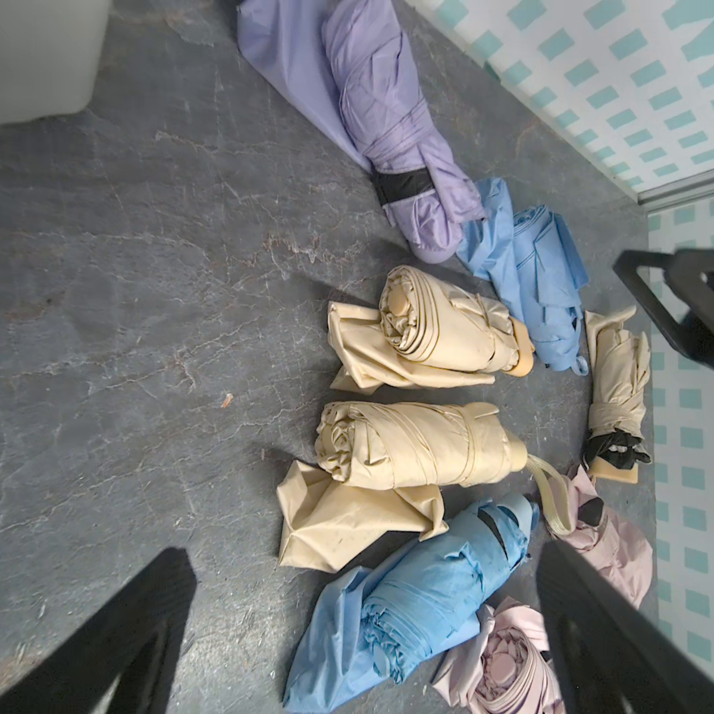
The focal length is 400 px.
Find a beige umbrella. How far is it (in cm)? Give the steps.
Location: (618, 350)
Opposite edges: (615, 312), (616, 480)
Size in the image = sqrt((616 - 615)^2 + (480 - 312)^2) = 168 px
Real size: about 20.0 cm
Distance from the camera = focal length * real size / size in the image = 400 * 20.0 / 168 = 47.6 cm
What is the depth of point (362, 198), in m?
0.309
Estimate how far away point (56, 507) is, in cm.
18.5
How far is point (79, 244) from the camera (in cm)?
19.5
